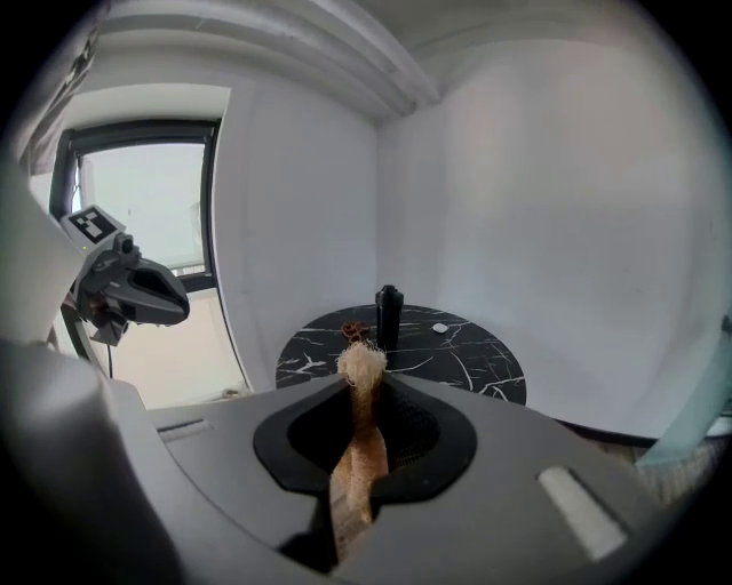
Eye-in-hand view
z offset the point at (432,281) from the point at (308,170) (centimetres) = 26.1
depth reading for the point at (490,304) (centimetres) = 83.0
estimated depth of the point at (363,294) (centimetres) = 130.1
